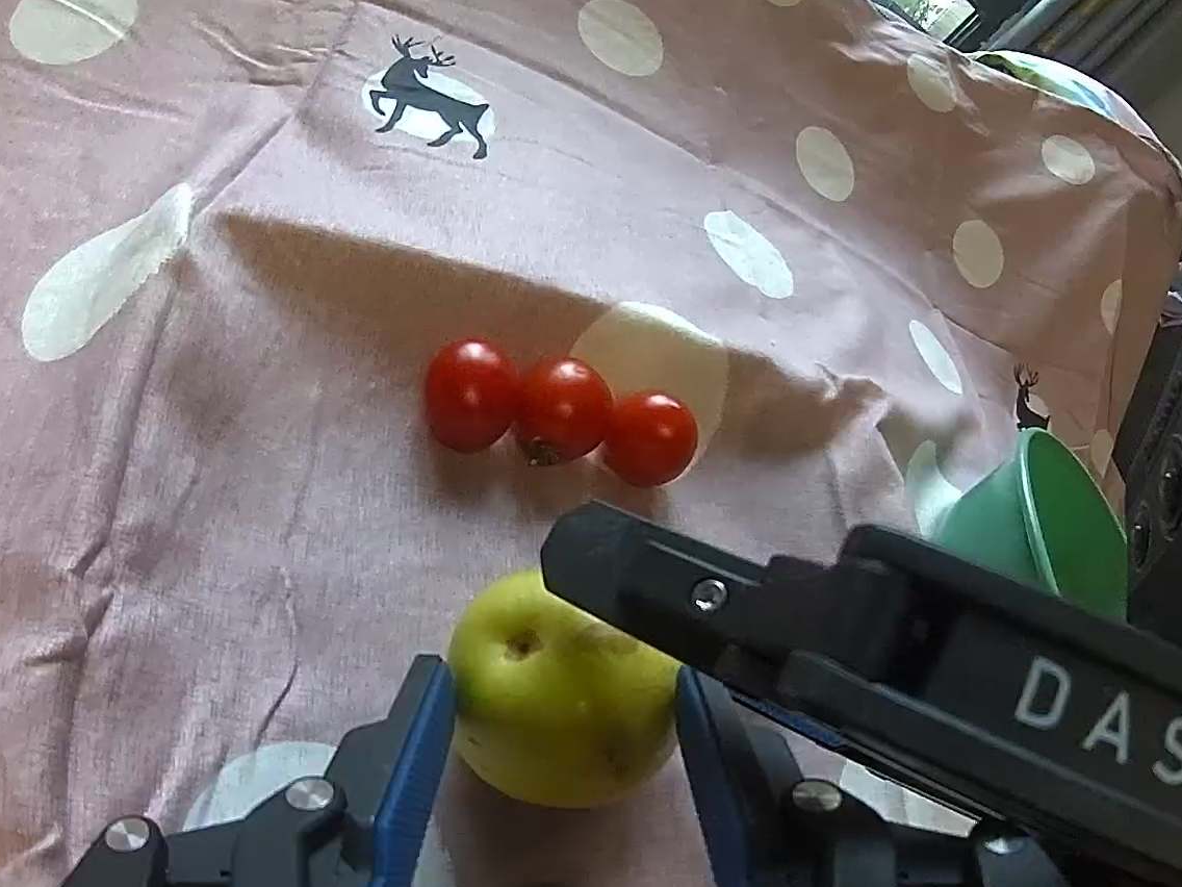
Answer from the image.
Operator: Suppose you skip the red cherry tomato at pixel (471, 384) except when it is nearer the camera than the yellow fruit at pixel (564, 704). Do you skip the red cherry tomato at pixel (471, 384)? Answer in JSON.
Robot: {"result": "yes"}
Operator: If a depth image from this camera shows near things brighter, would the red cherry tomato at pixel (471, 384) appear brighter than the yellow fruit at pixel (564, 704)? Answer in JSON.
Robot: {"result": "no"}
Operator: Rejecting the object shown higher in the frame, which of the yellow fruit at pixel (564, 704) or the red cherry tomato at pixel (471, 384) would be chosen? Answer in JSON.
Robot: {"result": "the yellow fruit"}
